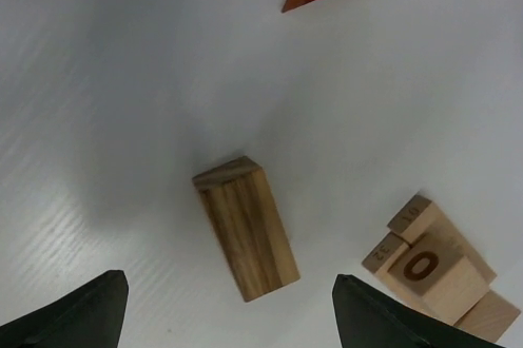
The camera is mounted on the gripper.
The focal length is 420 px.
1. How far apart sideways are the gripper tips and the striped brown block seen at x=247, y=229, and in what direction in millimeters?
right by 9 mm
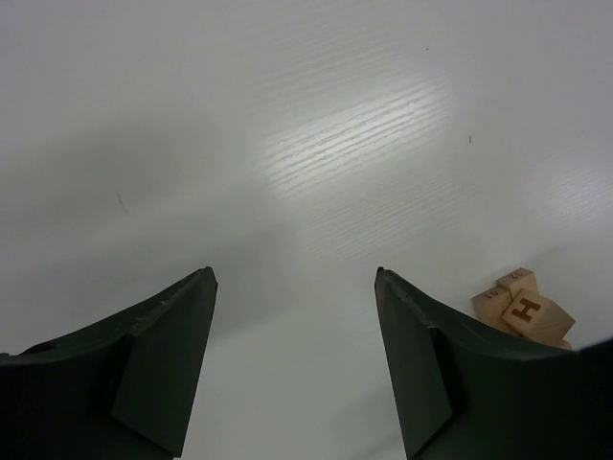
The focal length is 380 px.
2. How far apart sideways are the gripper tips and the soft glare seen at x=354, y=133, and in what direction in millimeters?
right by 39 mm
